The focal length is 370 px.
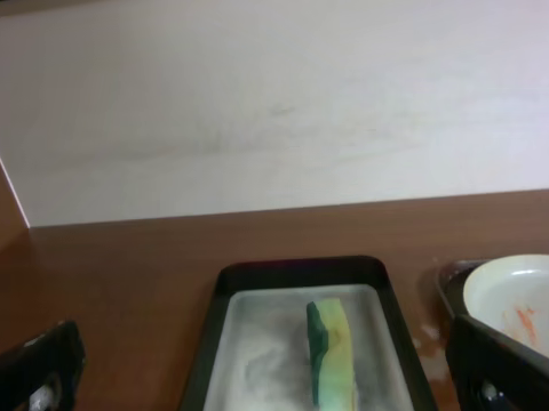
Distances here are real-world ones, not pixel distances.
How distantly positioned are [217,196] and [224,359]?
33.8cm

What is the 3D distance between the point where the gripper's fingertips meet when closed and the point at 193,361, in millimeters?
257

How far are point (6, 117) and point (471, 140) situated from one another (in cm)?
76.6

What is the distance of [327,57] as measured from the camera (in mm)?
545

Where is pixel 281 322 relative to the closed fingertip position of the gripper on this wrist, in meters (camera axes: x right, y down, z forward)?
(0.011, 0.091, 0.302)

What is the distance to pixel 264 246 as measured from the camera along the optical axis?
0.550m

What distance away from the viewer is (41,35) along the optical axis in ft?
1.829

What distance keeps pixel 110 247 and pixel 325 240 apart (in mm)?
346

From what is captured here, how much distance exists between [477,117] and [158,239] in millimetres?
537

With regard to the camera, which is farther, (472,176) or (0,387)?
(472,176)

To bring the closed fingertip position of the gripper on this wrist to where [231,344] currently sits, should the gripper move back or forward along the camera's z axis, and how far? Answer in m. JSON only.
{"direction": "forward", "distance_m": 0.280}

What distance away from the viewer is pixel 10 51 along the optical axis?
0.571m

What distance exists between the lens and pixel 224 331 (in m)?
0.393

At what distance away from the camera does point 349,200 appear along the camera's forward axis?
64.1 cm

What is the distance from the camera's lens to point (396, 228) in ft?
1.817

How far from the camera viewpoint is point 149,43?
55.1cm

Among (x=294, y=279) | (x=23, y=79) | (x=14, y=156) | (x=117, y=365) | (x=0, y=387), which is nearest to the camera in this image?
(x=0, y=387)

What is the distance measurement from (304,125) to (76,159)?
1.307 feet

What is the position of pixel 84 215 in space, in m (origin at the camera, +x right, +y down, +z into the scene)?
(-0.354, 0.018, 0.680)

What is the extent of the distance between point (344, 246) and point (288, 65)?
278 mm

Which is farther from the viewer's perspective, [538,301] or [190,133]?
[190,133]

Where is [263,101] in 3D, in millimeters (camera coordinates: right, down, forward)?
(-17, -162, 576)

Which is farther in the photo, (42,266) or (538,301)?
(42,266)

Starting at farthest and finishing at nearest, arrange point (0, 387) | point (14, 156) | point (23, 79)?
point (14, 156)
point (23, 79)
point (0, 387)

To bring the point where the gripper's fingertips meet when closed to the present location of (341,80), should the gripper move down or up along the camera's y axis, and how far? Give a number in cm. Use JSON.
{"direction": "up", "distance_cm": 22.1}

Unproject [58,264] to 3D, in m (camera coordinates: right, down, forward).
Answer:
(-0.335, 0.092, 0.567)

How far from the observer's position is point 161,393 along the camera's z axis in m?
0.336
